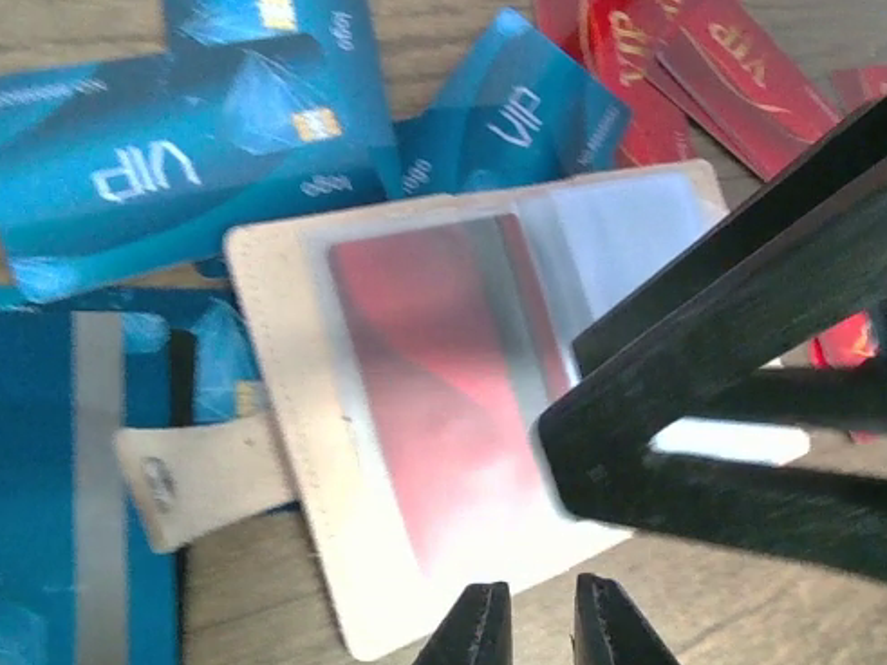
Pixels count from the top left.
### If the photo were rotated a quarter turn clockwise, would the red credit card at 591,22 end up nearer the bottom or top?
bottom

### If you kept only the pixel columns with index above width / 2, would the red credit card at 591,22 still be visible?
yes

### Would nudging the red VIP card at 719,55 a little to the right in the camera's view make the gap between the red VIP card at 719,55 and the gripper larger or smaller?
larger

